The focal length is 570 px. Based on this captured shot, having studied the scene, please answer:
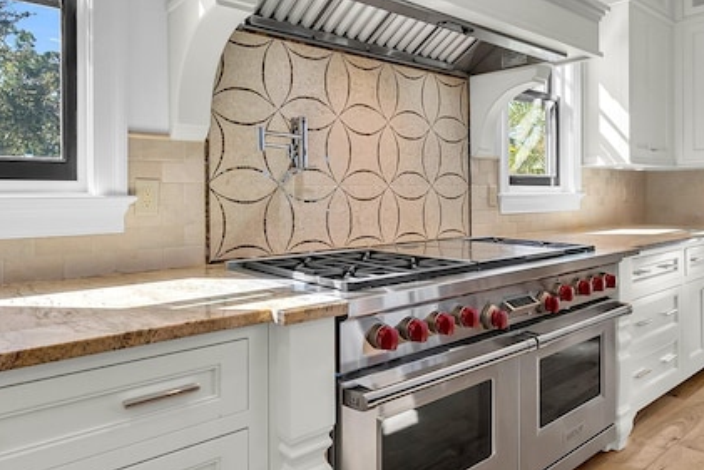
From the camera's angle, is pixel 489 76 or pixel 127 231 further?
pixel 489 76

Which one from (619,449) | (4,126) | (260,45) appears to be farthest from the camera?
(619,449)

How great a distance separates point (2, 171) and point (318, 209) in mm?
1032

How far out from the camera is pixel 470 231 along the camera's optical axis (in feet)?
9.40

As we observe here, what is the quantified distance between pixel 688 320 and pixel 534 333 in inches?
66.4

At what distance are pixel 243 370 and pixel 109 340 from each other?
12.4 inches

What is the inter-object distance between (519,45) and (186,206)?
1.39m

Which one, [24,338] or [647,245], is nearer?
[24,338]

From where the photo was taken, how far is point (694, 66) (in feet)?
12.3

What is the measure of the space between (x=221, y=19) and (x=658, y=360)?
8.28ft

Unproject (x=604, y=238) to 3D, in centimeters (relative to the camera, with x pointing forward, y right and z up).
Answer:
(295, 132, -2)

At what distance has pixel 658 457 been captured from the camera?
236 centimetres

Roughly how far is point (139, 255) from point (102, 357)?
2.55 feet

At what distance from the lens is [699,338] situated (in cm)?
320

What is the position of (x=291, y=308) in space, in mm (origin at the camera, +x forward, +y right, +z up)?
(1242, -128, -157)

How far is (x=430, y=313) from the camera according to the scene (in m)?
1.59

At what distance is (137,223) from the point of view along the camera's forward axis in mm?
1787

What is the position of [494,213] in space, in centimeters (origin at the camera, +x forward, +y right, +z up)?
(299, 75, 12)

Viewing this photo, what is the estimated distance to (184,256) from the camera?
6.19 ft

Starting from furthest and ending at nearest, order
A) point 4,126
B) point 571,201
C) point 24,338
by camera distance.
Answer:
point 571,201 > point 4,126 > point 24,338

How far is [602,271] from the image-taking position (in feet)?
7.53

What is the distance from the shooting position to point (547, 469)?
202 centimetres

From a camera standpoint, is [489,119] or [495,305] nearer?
[495,305]
